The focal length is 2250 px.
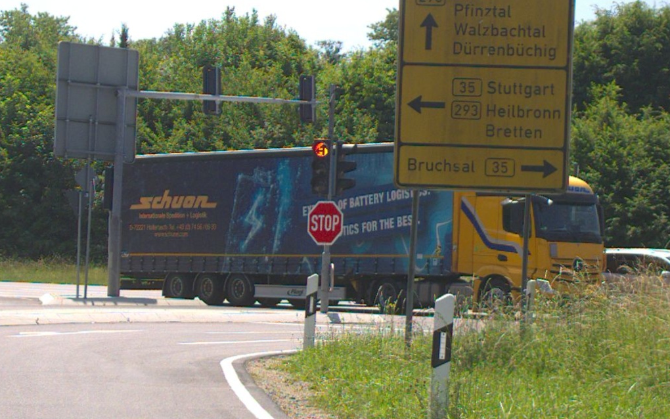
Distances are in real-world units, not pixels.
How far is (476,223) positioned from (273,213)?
287 inches

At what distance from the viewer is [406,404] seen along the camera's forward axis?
17.2 m

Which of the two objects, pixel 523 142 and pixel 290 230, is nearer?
pixel 523 142

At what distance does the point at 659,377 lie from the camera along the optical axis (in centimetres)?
1959

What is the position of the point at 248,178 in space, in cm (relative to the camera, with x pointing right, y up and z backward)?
(-226, 81, -5912)

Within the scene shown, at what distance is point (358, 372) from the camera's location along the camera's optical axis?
20.6 m

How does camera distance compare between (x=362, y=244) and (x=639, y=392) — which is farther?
(x=362, y=244)

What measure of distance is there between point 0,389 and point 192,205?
137ft

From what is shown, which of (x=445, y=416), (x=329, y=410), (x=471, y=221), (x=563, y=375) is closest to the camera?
(x=445, y=416)

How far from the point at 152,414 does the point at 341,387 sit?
3.69 meters

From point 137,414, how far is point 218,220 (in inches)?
1683

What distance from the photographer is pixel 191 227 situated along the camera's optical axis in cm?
6081

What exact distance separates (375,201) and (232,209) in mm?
5555

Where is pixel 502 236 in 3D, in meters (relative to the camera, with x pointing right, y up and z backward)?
(3.86, -0.62, -52.11)

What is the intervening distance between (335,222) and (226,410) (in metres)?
28.7

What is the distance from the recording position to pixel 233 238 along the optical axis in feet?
195

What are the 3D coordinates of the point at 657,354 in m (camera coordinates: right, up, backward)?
(2.85, -1.28, -20.10)

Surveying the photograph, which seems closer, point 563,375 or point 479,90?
point 563,375

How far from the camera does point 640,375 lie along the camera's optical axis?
793 inches

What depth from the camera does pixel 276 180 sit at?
58244 mm

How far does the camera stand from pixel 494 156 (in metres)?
26.0

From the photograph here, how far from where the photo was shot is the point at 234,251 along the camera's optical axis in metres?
59.2

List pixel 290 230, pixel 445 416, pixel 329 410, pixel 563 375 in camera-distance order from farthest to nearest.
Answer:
pixel 290 230 > pixel 563 375 > pixel 329 410 > pixel 445 416
